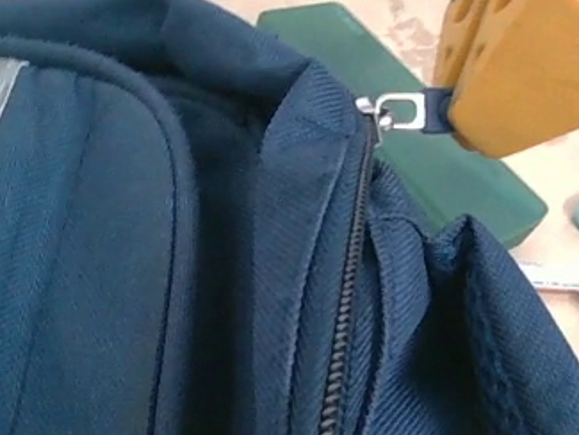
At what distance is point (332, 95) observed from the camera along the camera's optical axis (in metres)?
0.14

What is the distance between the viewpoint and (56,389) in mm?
144

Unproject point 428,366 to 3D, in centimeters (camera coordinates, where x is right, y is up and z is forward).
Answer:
(2.7, -2.9, 13.3)

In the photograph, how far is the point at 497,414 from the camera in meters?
0.12

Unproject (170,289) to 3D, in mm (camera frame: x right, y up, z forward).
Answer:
(-25, -15, 146)

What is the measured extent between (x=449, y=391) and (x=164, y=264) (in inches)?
2.54

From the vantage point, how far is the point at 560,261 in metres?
0.39

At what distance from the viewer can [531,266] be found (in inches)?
14.28

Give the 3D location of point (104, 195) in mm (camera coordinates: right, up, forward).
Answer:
(-43, 5, 166)

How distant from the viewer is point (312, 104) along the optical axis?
135 mm

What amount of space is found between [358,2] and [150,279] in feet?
1.39

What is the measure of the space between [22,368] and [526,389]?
0.10 meters

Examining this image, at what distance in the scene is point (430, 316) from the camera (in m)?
0.14

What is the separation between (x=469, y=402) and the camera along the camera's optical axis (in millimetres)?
133

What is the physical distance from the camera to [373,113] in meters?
0.14
